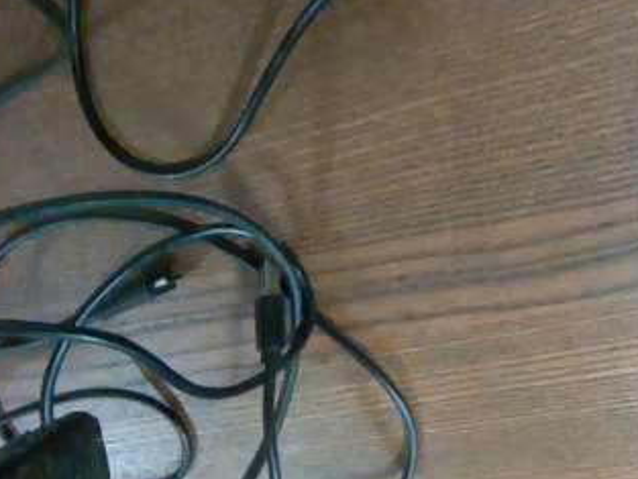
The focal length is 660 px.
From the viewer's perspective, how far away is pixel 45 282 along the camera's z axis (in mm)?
259

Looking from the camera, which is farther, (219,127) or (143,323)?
(143,323)

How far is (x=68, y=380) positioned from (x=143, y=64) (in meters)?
0.129

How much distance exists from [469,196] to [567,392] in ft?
0.233

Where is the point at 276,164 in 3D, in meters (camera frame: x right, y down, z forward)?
(-0.012, -0.024, 0.211)

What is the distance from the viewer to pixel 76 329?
0.258 m

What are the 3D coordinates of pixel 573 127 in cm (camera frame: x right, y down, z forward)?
(7.1, -3.1, 17.5)

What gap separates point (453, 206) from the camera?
195 millimetres

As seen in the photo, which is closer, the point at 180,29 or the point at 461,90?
the point at 461,90

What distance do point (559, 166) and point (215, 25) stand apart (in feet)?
0.360

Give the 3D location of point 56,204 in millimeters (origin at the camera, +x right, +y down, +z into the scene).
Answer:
(-89, -12, 245)

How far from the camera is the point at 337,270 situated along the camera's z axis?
0.216 m

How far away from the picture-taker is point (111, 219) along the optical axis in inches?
9.41

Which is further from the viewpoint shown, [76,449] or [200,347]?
[200,347]

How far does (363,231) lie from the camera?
208 millimetres

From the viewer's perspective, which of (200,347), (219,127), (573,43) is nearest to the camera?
(573,43)

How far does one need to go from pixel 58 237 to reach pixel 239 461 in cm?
10.4

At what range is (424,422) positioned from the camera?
0.737 feet

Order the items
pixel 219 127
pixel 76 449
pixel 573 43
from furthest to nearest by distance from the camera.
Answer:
pixel 219 127, pixel 573 43, pixel 76 449

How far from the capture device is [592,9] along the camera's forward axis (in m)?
0.163

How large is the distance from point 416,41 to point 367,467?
14.9cm

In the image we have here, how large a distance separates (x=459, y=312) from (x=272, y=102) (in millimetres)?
87

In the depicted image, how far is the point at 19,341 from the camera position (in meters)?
0.274
